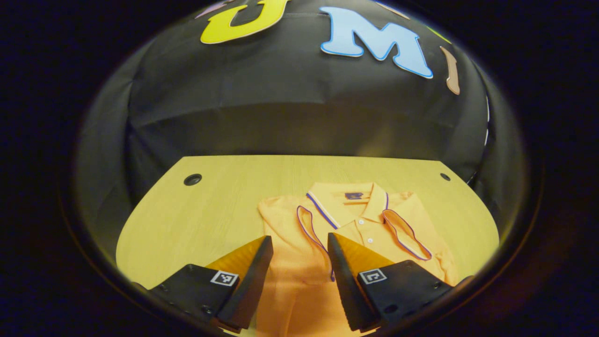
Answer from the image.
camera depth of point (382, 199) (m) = 0.253
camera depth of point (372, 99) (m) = 0.328
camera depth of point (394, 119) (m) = 0.357
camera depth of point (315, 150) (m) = 0.426
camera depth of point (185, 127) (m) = 0.365
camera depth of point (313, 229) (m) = 0.211
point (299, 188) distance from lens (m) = 0.307
